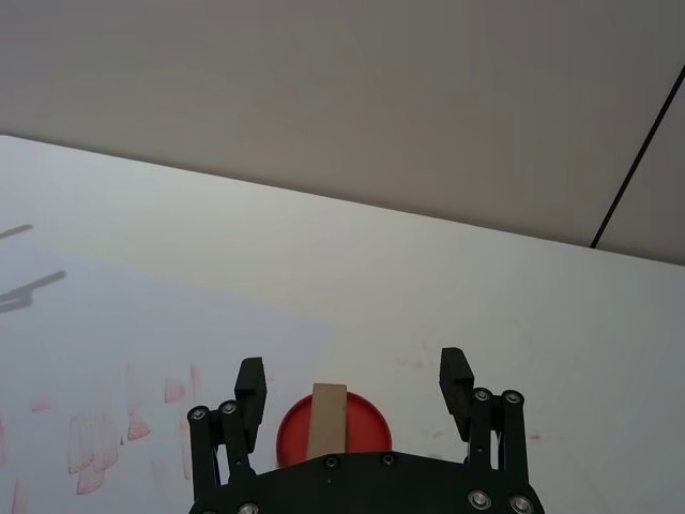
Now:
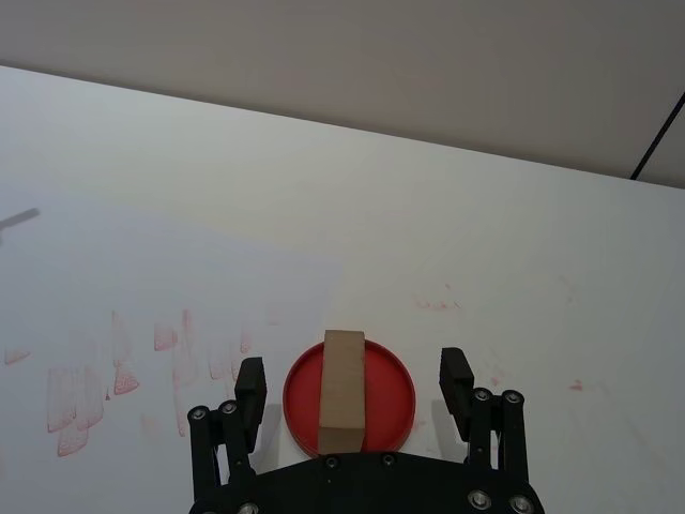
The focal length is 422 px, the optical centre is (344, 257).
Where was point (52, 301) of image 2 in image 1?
[74, 355]
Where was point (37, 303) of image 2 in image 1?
[61, 357]
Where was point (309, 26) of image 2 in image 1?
[307, 114]
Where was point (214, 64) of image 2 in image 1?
[222, 143]
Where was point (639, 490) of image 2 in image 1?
out of view
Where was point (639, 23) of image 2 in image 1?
[582, 121]
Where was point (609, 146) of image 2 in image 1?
[569, 218]
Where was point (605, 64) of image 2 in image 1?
[559, 152]
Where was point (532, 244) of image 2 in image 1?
[500, 307]
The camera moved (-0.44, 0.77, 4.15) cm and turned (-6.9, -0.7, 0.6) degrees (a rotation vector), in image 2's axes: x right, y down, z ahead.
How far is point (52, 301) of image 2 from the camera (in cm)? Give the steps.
Match in image 1: (74, 355)
Lens distortion: small
With the camera's turn undone = (74, 355) rotated by (6.9, 0.7, -0.6) degrees = (87, 305)
Parallax in x = 87 - 52 = 35 px
Pixels from centre = 87 - 344 = -257 px
Depth = (focal length * move right - pixels from centre * move ahead) / parallax = (422 * (-0.44) - (-257) * 4.15) / 35 = (-185.68 - (-1066.55)) / 35 = 880.87 / 35 = 25.2 cm
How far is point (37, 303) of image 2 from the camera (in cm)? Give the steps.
Match in image 1: (61, 357)
Lens distortion: small
With the camera's turn undone = (61, 357) rotated by (6.9, 0.7, -0.6) degrees = (75, 307)
Parallax in x = 75 - 37 = 38 px
Pixels from centre = 75 - 344 = -269 px
Depth = (focal length * move right - pixels from centre * move ahead) / parallax = (422 * (-0.44) - (-269) * 4.15) / 38 = (-185.68 - (-1116.35)) / 38 = 930.67 / 38 = 24.5 cm
